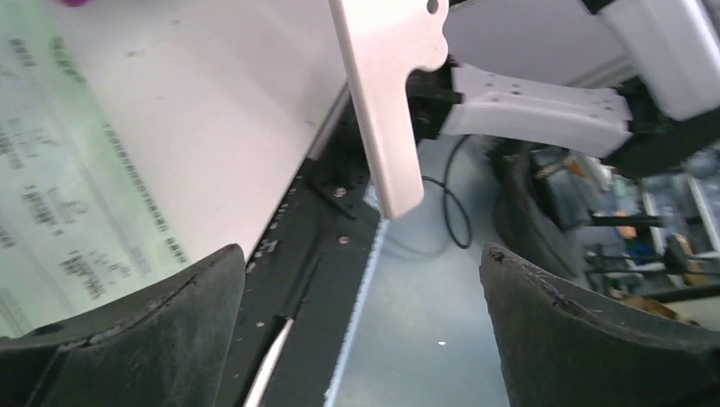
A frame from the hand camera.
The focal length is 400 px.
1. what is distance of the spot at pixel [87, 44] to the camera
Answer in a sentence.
It's roughly 31.8 centimetres from the lens.
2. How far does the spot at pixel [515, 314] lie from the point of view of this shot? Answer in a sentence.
It's roughly 11.2 centimetres from the lens.
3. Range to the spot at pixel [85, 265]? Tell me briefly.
Depth: 24.7 centimetres.
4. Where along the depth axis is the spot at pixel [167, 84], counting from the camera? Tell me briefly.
Estimated at 35.6 centimetres.
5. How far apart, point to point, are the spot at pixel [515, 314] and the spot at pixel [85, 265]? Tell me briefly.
Roughly 25.3 centimetres in a straight line.
